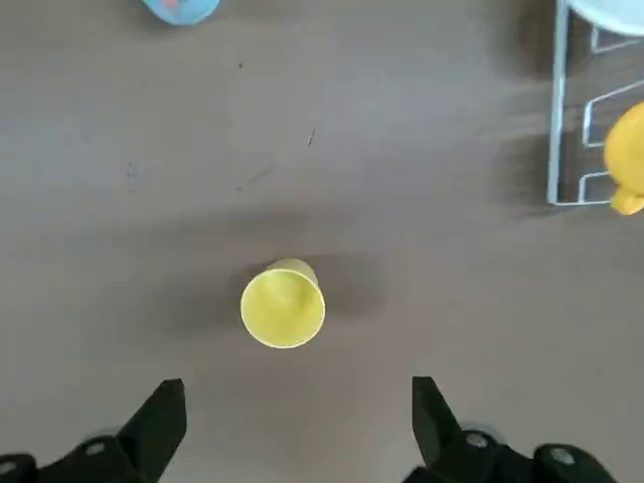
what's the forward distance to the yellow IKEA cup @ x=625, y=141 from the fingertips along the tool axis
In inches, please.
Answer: 5.0in along the approach axis.
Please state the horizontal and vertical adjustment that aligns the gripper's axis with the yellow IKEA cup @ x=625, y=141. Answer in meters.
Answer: The gripper should go 0.217m right and 0.111m up.
